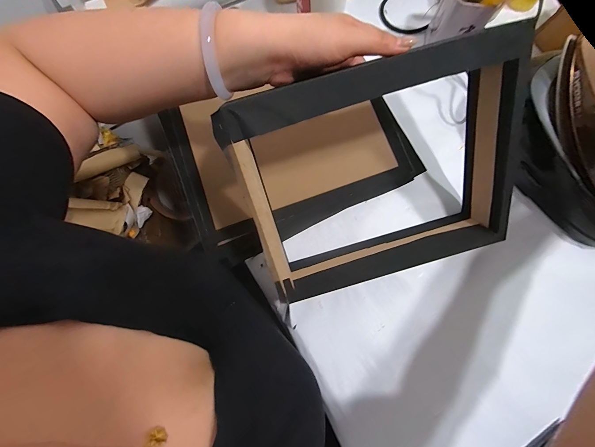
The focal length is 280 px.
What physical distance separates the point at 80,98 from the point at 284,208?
27.3 cm

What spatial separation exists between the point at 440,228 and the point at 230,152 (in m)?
0.316

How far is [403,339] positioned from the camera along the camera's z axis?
40.9 cm

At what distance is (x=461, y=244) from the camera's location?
0.380 m

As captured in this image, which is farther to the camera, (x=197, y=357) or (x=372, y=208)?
(x=372, y=208)

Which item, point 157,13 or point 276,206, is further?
point 276,206

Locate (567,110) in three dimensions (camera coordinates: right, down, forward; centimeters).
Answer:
(34.8, -14.6, 36.1)

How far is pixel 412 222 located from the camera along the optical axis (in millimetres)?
437

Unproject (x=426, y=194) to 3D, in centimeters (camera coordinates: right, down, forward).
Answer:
(20.5, -4.7, 44.5)

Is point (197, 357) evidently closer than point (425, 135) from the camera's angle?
Yes

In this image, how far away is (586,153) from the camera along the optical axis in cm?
36.3

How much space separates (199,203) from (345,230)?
0.235 meters

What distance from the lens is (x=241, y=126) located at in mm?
263

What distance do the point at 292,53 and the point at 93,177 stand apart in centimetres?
77.9

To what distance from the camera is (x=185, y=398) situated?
20.0 centimetres

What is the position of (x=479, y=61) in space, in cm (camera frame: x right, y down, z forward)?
(17.2, -15.2, 26.4)

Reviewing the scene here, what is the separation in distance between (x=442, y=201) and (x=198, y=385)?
1.348ft

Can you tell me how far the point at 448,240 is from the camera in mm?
389

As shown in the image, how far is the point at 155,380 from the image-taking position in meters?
0.194

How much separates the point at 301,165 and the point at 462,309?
0.325 meters

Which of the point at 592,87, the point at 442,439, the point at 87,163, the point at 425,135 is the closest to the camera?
the point at 592,87

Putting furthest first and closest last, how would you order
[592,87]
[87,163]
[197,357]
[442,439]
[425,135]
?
[87,163], [425,135], [442,439], [592,87], [197,357]

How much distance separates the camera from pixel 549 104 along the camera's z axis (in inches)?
14.77
